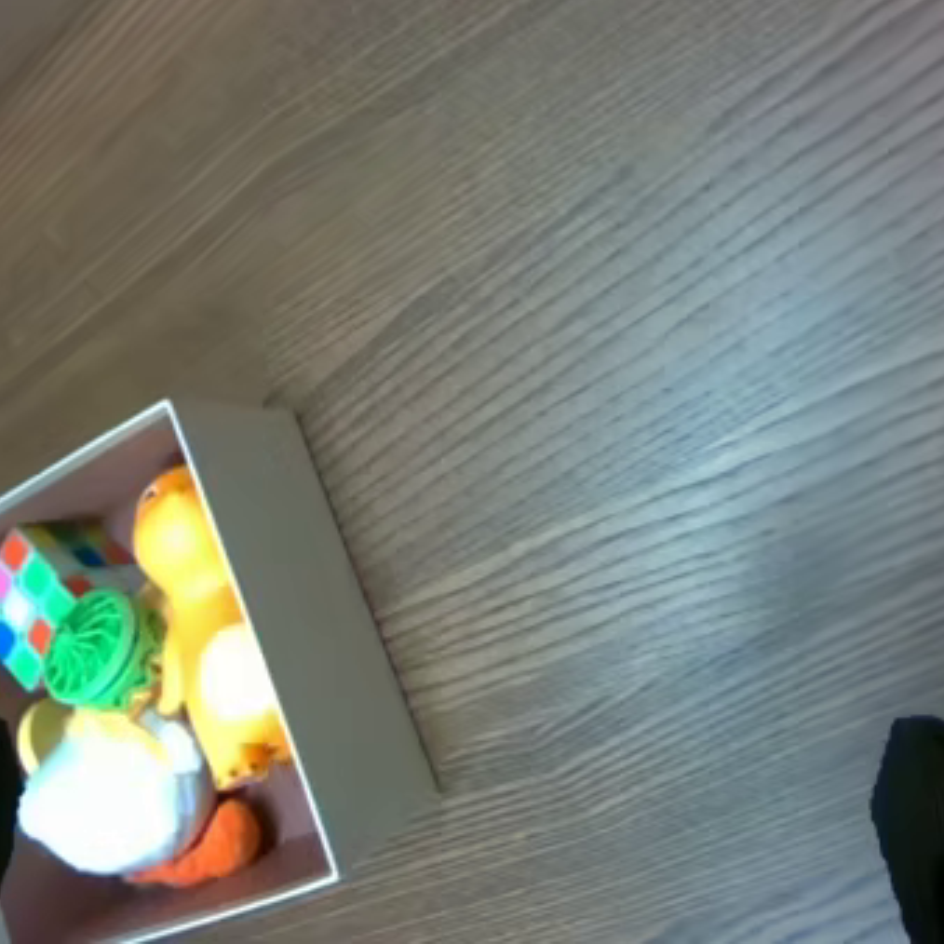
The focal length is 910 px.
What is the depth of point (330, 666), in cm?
37.4
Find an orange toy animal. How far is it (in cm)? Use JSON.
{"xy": [213, 668], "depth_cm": 36.9}
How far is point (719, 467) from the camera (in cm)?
36.0
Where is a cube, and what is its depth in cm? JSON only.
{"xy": [60, 557], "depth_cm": 43.7}
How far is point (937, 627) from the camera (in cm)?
32.7
